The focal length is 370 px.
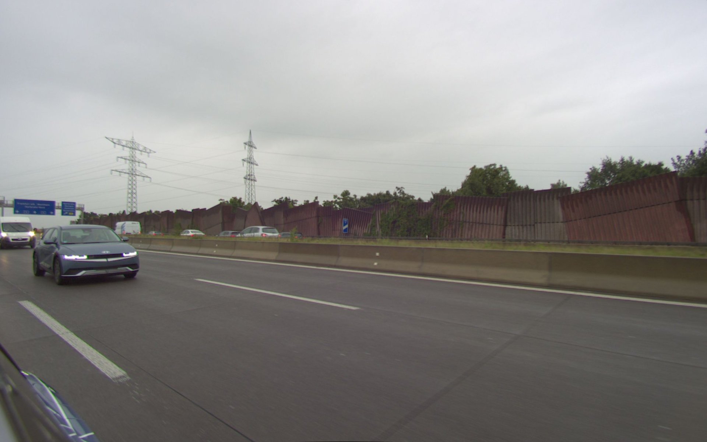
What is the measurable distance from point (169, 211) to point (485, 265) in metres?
75.2

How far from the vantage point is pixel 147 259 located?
59.9 ft

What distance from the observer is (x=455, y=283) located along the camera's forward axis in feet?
30.6

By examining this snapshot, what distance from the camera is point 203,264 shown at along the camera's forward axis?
15.2 meters

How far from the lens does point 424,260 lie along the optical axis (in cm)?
1119

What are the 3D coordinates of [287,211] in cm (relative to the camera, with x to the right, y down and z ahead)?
(-804, -111, 4834)

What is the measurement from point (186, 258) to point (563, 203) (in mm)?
25911

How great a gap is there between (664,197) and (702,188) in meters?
1.87

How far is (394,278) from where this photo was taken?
34.1 ft

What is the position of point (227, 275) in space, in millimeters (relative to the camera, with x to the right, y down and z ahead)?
(-3725, 1672, 11333)

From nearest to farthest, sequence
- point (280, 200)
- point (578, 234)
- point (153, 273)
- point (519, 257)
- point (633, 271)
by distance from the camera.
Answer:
1. point (633, 271)
2. point (519, 257)
3. point (153, 273)
4. point (578, 234)
5. point (280, 200)

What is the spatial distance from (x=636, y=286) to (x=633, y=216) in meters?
21.6

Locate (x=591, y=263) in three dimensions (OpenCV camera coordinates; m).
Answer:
(5.53, 0.97, 8.36)

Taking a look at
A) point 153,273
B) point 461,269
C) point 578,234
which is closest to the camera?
point 461,269

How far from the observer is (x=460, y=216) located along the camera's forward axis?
1283 inches

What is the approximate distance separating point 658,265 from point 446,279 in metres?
4.51

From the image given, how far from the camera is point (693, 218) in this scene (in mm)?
22924

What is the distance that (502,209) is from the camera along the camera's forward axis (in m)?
30.2

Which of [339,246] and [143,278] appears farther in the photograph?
[339,246]

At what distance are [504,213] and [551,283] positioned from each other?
22.9m

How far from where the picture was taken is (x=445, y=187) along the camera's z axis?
75.7m

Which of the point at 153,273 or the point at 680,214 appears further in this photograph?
the point at 680,214

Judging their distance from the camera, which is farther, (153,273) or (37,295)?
(153,273)
